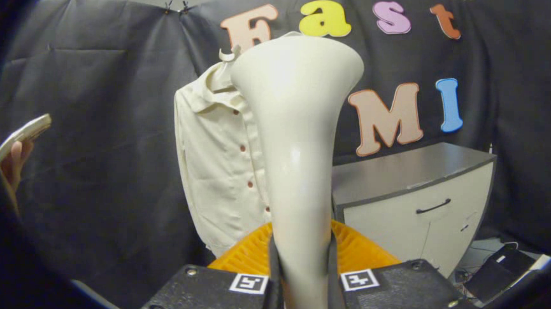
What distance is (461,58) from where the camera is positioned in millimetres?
635

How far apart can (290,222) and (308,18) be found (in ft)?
3.151

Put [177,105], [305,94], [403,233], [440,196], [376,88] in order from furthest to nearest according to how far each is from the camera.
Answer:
[376,88], [177,105], [403,233], [440,196], [305,94]

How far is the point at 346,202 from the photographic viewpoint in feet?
1.453

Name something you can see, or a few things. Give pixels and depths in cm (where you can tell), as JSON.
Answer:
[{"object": "phone", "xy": [25, 134]}, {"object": "garment steamer", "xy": [300, 152], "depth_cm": 10.0}]

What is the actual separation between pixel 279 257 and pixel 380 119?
0.844 m

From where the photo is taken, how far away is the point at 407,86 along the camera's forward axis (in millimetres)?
732

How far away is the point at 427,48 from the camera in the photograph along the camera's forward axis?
2.183 ft

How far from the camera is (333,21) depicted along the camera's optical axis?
712 mm

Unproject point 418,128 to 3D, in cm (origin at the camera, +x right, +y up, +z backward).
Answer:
(63.6, 12.3, -76.5)

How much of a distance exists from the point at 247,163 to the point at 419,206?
1.497 ft

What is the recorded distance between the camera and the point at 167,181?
68.6 centimetres

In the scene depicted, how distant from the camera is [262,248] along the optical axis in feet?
0.347

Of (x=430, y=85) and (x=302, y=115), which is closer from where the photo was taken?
(x=302, y=115)

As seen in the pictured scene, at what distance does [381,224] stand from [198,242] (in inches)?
25.45

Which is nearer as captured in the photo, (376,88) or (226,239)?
(226,239)

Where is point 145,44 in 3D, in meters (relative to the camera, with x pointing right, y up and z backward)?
(-0.590, 0.509, -0.645)

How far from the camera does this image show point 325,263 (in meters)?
0.101
